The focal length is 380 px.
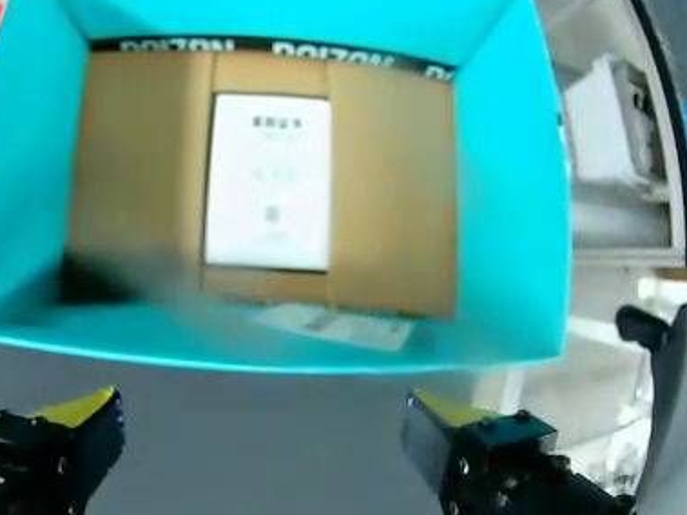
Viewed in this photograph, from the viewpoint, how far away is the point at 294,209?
34.7cm

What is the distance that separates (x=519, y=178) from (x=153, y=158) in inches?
12.66

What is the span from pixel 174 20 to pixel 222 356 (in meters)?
0.290

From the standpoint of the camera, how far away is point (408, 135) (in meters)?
0.366

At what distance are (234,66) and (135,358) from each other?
290 mm

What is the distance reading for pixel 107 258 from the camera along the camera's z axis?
0.308 metres

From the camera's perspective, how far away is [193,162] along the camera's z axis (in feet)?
1.073

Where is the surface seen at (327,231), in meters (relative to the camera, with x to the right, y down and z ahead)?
(-0.015, -0.024, 0.353)

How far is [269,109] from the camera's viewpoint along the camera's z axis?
0.341m

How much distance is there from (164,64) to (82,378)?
328mm

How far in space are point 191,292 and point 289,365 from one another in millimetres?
179

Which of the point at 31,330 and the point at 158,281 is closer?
the point at 31,330

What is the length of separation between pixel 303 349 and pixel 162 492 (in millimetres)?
273

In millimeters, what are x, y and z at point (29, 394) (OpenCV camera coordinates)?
(-324, 149, 287)

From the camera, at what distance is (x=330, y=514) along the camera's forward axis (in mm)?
357

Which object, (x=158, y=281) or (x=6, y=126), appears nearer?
(x=6, y=126)

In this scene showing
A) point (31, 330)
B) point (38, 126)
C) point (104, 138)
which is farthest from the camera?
point (104, 138)

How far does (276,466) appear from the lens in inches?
13.56

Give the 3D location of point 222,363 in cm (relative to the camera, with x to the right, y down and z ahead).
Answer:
(-6.0, 5.4, 18.0)

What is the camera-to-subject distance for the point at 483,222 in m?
0.336

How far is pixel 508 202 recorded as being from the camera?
29.9 cm

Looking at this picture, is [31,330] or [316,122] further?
[316,122]

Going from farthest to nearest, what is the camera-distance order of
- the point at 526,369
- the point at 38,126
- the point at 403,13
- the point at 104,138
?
the point at 526,369, the point at 104,138, the point at 403,13, the point at 38,126
